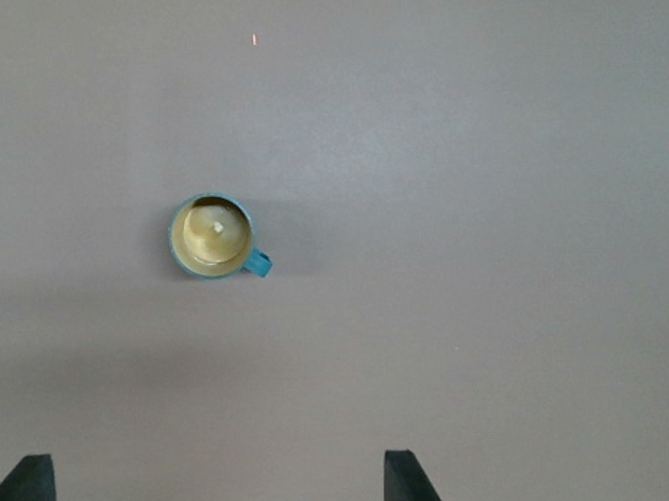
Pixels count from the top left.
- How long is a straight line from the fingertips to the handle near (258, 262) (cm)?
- Distance is 43.8cm.
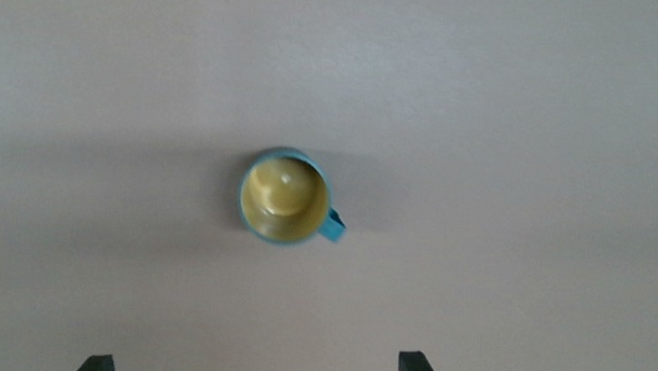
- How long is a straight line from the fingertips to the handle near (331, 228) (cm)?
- Distance is 34.1cm.
